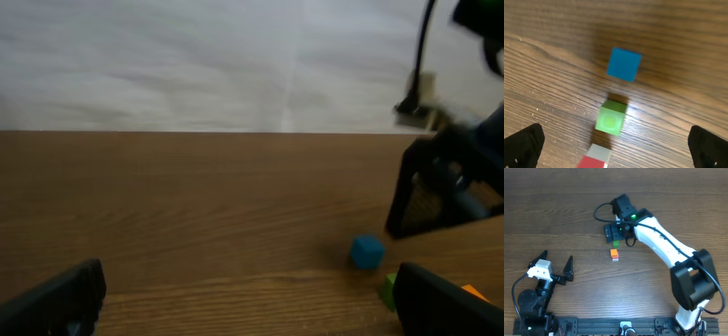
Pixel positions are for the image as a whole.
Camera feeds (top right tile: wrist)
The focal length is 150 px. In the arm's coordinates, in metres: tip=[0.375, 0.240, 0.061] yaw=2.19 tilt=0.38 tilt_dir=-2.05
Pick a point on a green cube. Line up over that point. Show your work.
Green cube: at (611, 118)
Spot straight below the gripper: (628, 102)
Error right in the picture ≈ -0.013 m
Error up in the picture ≈ -0.012 m
Picture right, in the arm's axes = (cos(yaw), sin(yaw)) = (cos(2.19), sin(2.19)) = (-0.580, 0.814)
Picture up, in the arm's axes = (-sin(yaw), cos(yaw)) = (-0.814, -0.580)
Move = error right · picture right + error up · picture up = -0.013 · (-0.580, 0.814) + (-0.012) · (-0.814, -0.580) = (0.017, -0.004) m
New position = tip + move = (0.375, 0.240) + (0.017, -0.004) = (0.392, 0.236) m
Length of the move = √(0.017² + (-0.004)²) = 0.017 m
Lined up to begin with (within 0.02 m)? 0.017 < 0.02, so yes
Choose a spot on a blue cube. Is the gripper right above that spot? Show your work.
Blue cube: at (625, 65)
Spot straight below the gripper: (628, 102)
Error right in the picture ≈ -0.001 m
Error up in the picture ≈ 0.043 m
Picture right, in the arm's axes = (cos(yaw), sin(yaw)) = (cos(2.19), sin(2.19)) = (-0.580, 0.814)
Picture up, in the arm's axes = (-sin(yaw), cos(yaw)) = (-0.814, -0.580)
Move = error right · picture right + error up · picture up = -0.001 · (-0.580, 0.814) + 0.043 · (-0.814, -0.580) = (-0.034, -0.026) m
New position = tip + move = (0.375, 0.240) + (-0.034, -0.026) = (0.341, 0.214) m
Length of the move = √((-0.034)² + (-0.026)²) = 0.043 m
Lined up (within 0.02 m)? 0.043 ≥ 0.02, so no
